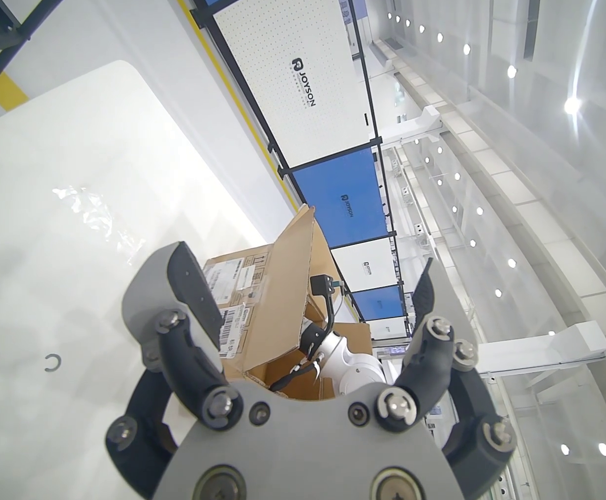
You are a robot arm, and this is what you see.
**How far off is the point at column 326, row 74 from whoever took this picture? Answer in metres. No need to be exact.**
~2.0 meters.

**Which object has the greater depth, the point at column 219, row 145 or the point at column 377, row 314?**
The point at column 377, row 314.

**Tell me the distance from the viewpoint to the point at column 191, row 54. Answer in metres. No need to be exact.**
~1.6 meters.

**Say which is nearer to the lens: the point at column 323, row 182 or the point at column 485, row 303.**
The point at column 323, row 182.

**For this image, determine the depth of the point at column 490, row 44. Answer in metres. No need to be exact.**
~4.5 meters.

